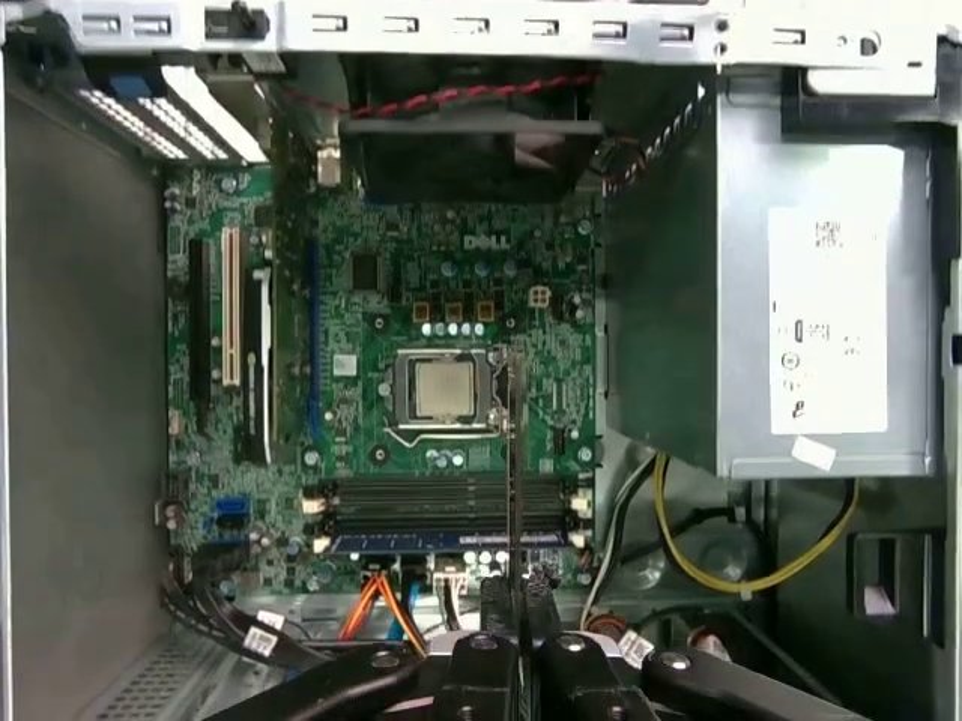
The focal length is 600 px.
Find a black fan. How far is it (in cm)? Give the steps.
Position in the image: (508, 135)
Endpoints: (340, 129), (600, 129)
Size in the image = 600 - 340 = 260 px
Real size ~ 8.8 cm
Distance from the camera = focal length * real size / size in the image = 600 * 8.8 / 260 = 20.3 cm
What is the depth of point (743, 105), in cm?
20.6
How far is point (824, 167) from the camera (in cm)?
20.8
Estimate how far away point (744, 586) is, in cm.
28.8
